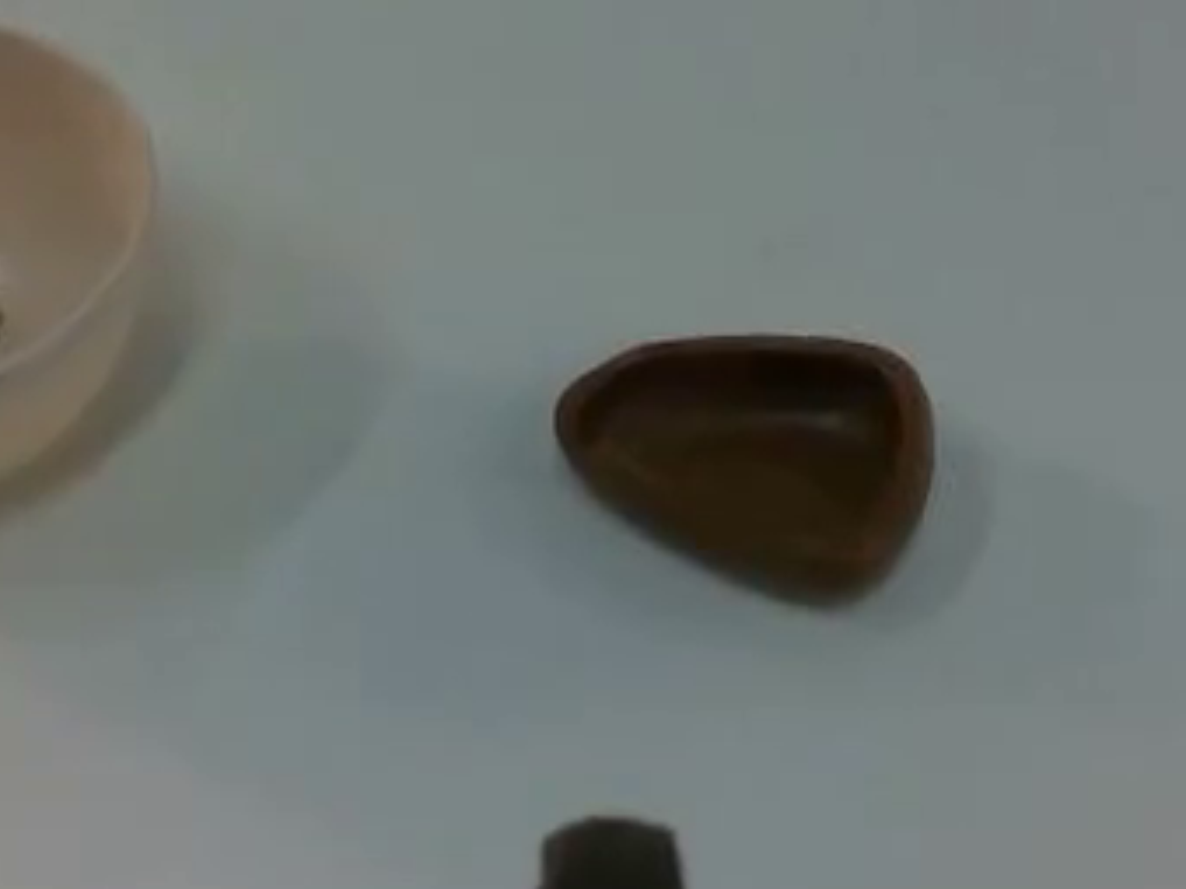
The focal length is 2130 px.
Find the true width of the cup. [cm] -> 8.8 cm
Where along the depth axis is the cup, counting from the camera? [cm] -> 54.1 cm
